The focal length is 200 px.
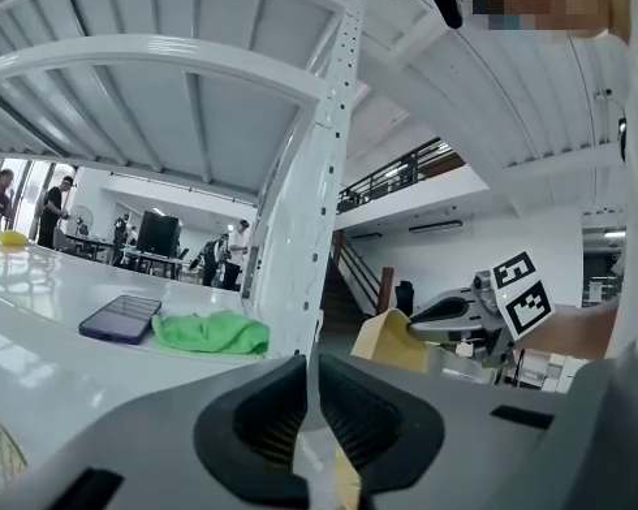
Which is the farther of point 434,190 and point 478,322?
point 434,190

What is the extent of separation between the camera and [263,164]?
52.8cm

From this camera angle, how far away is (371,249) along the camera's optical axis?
5.477 m

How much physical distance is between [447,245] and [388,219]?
134.9 cm

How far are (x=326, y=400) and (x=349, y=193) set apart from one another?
5.868 meters

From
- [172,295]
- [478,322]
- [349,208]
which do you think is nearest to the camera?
[478,322]

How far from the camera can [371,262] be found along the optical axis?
536.4 cm

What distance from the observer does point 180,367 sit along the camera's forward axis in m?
0.168

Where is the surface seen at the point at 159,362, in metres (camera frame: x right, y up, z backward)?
(-0.172, -0.117, -0.157)

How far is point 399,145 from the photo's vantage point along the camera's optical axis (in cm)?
415.1

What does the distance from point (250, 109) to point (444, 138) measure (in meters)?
2.098

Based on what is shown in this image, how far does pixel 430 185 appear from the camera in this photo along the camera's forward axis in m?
2.993

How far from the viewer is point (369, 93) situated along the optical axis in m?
3.830

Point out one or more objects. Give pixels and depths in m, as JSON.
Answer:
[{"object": "container", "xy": [391, 336], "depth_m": 0.265}]

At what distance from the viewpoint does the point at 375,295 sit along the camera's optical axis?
4098 mm

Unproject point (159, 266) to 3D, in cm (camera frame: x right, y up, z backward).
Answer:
(-181.8, -11.9, -183.8)

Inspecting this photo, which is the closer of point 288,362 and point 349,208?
point 288,362

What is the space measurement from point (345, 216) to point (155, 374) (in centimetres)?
526.7
